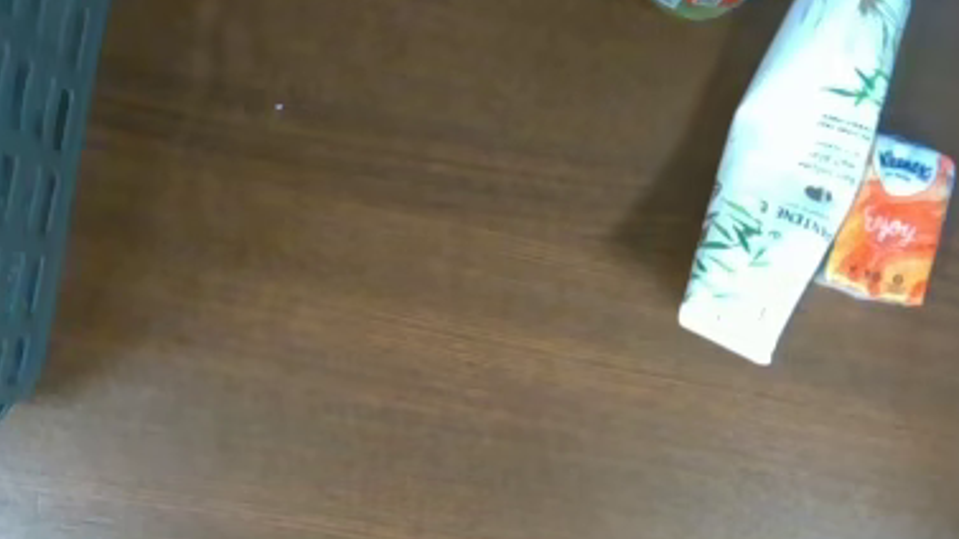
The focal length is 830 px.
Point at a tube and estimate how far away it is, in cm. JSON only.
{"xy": [812, 100], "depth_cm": 38.5}
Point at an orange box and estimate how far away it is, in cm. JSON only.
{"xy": [881, 260], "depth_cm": 40.0}
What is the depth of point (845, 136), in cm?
38.5
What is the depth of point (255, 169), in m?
0.411
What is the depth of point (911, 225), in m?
0.401
